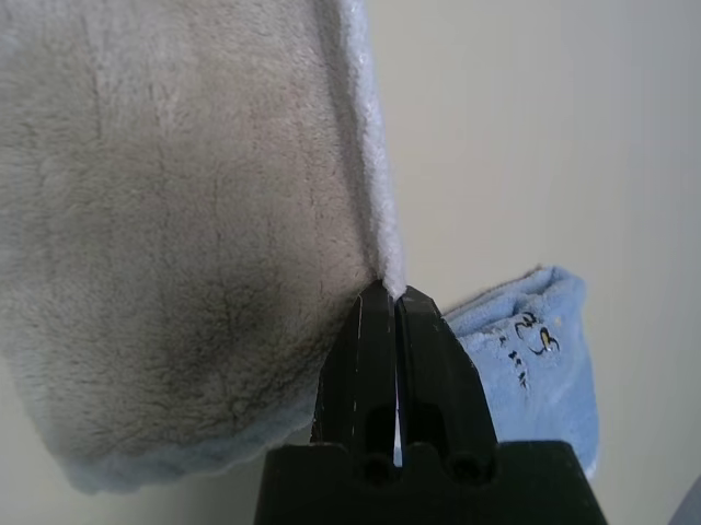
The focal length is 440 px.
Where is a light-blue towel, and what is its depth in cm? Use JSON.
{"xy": [538, 351], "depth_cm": 18.9}
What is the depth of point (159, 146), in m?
0.113
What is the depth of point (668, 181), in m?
0.402
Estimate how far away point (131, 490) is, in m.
0.128
